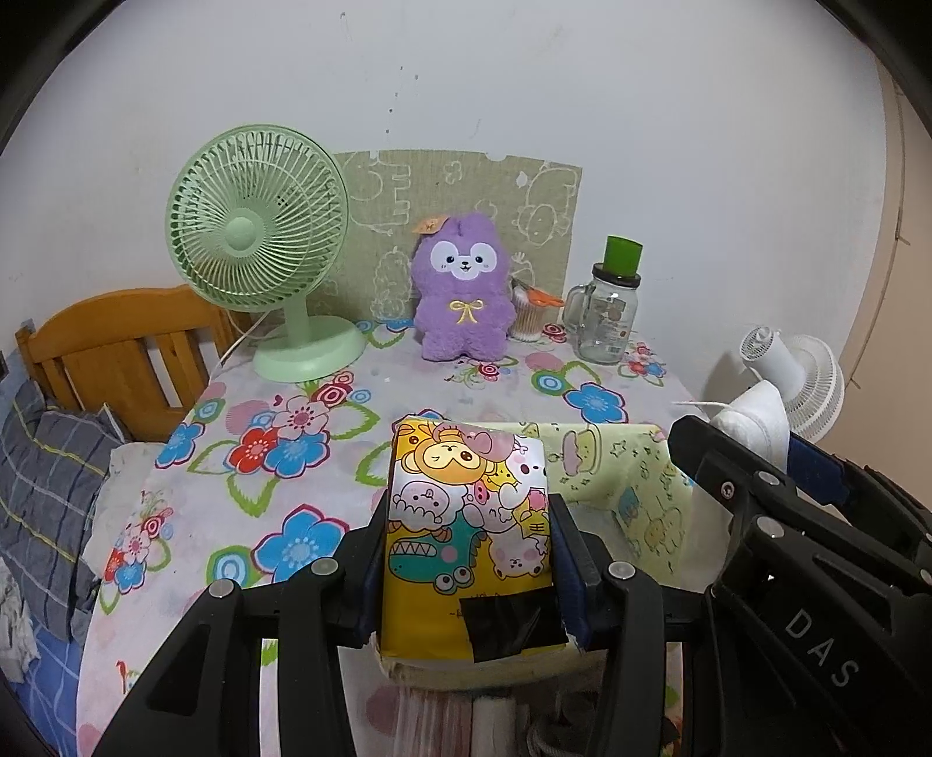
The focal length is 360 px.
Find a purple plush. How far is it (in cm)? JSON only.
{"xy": [463, 292], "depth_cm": 45.1}
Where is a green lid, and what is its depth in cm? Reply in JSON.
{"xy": [623, 257], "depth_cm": 42.2}
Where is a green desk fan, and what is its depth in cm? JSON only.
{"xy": [260, 227], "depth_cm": 27.1}
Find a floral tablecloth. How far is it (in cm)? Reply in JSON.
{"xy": [245, 466], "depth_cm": 31.0}
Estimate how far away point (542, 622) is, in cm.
8.3
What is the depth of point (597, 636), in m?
0.062
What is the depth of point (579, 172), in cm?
46.0
